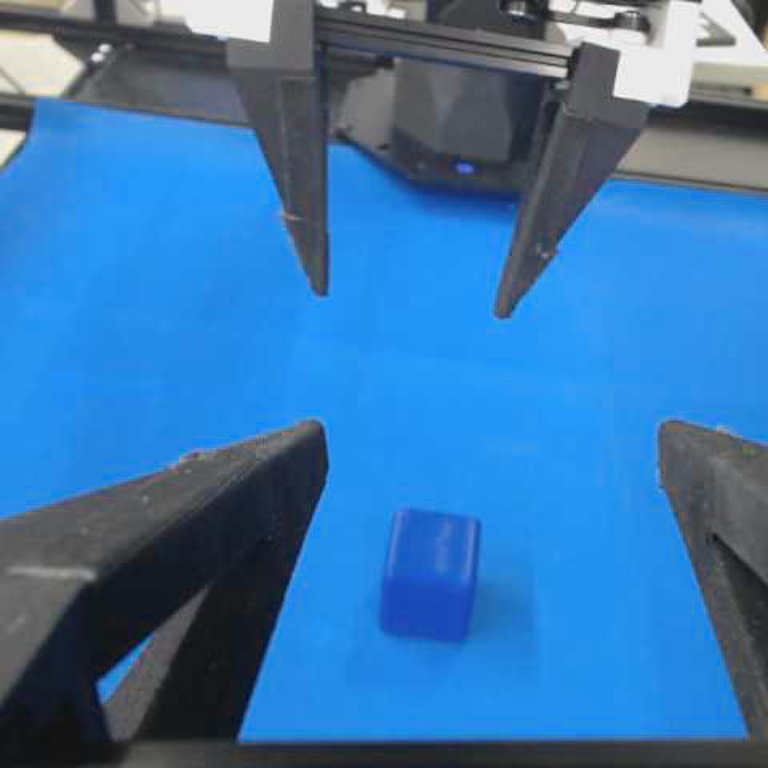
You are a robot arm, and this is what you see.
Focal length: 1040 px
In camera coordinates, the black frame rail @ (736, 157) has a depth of eighty-two centimetres.
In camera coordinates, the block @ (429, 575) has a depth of forty-two centimetres.
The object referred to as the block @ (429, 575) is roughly five centimetres long.
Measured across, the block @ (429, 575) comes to four centimetres.
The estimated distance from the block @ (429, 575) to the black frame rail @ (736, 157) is fifty-three centimetres.
